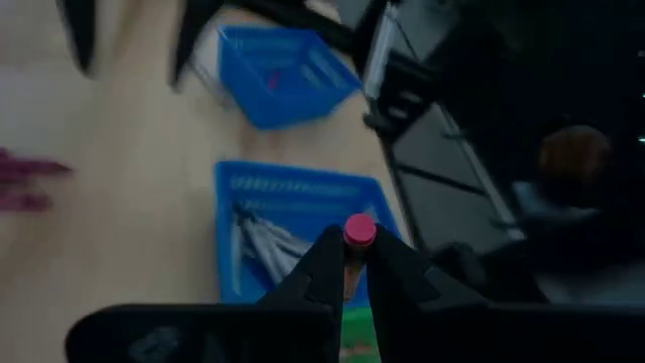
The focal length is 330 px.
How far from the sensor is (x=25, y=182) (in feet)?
0.70

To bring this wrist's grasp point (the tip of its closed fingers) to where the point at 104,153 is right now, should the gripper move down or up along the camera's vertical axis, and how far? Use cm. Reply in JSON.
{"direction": "up", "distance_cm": 4.3}

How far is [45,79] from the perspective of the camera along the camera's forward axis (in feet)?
0.86

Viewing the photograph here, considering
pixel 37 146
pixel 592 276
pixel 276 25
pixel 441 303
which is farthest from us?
pixel 592 276

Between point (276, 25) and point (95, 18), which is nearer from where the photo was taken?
point (95, 18)

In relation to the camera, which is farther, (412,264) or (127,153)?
(127,153)

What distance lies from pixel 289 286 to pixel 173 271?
7.60 inches

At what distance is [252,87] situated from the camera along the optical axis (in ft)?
1.08

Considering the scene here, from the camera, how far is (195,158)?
290 mm

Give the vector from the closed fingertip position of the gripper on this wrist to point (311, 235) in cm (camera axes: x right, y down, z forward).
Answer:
(-2.2, 2.7, 18.9)

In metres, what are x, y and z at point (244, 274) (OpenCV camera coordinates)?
(-0.061, 0.068, 0.246)

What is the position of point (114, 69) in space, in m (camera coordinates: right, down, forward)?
(-0.198, -0.109, 0.304)

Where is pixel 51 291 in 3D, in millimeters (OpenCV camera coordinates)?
(-158, 62, 187)

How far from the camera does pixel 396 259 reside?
7.8 centimetres

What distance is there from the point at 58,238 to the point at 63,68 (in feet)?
0.54

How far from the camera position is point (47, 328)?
177mm

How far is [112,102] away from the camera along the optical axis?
28.2 cm

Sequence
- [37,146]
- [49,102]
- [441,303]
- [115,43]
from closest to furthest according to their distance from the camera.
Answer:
[441,303] < [37,146] < [49,102] < [115,43]

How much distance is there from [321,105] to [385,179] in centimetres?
12.1

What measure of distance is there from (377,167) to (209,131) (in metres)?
0.21

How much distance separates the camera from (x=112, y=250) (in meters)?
0.21

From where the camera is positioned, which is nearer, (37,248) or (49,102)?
(37,248)

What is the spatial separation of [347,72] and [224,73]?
15.0 centimetres

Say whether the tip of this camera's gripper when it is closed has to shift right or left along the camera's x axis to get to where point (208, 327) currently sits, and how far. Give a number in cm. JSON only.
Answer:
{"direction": "left", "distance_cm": 2.2}

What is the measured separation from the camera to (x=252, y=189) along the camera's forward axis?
262 millimetres

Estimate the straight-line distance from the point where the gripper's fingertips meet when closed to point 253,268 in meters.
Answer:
0.17

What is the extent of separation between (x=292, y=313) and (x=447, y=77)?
2.496 feet
